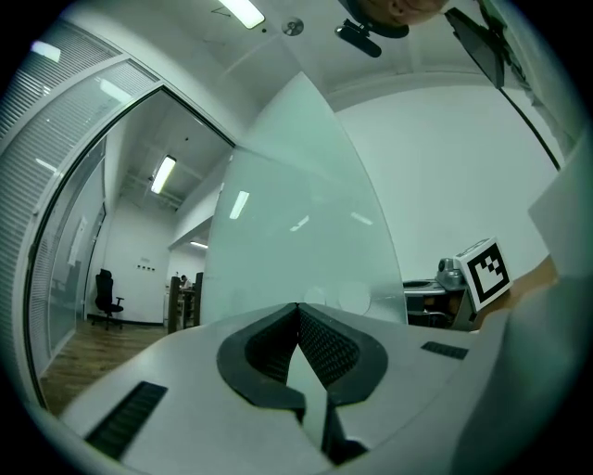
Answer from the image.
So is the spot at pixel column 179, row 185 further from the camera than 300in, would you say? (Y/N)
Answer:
N
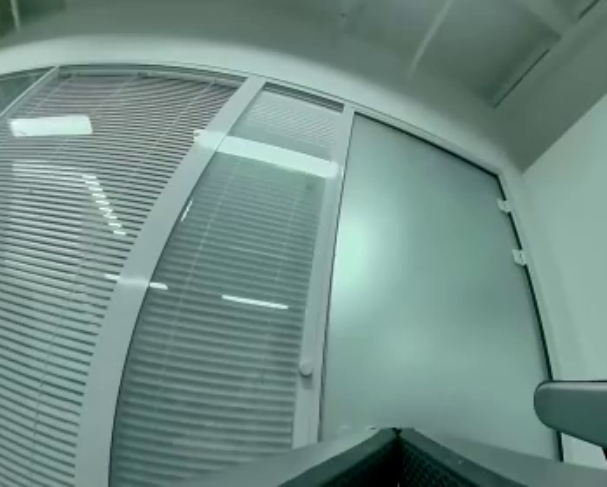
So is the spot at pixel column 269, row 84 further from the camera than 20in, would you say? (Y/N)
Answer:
Y
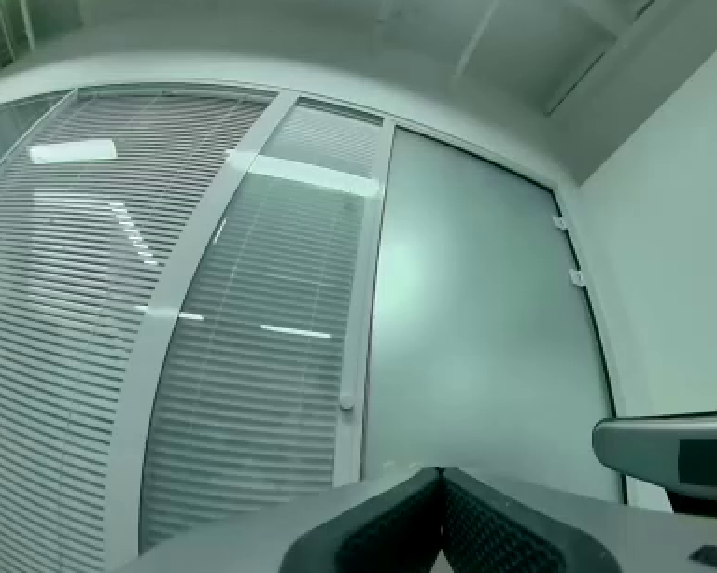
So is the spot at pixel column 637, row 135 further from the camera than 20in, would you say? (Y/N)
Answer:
Y
